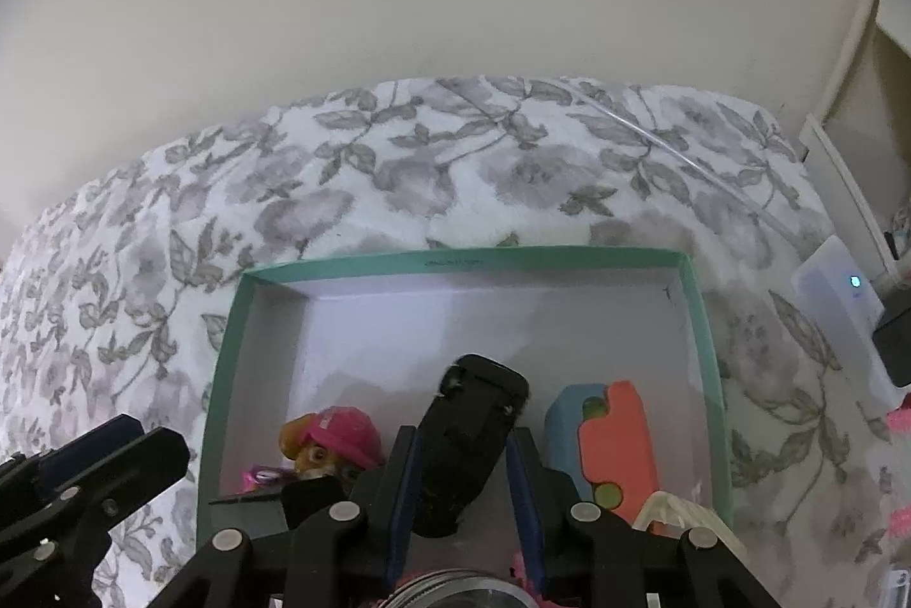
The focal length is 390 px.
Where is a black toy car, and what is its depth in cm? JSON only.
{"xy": [473, 434], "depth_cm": 14.5}
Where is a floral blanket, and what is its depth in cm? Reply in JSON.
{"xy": [134, 243], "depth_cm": 25.2}
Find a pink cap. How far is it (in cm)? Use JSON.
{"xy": [332, 437], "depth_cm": 13.7}
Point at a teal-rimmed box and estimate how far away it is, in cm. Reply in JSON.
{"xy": [224, 357], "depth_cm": 17.0}
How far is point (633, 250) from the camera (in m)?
0.167
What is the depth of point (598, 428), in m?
0.140
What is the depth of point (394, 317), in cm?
19.5
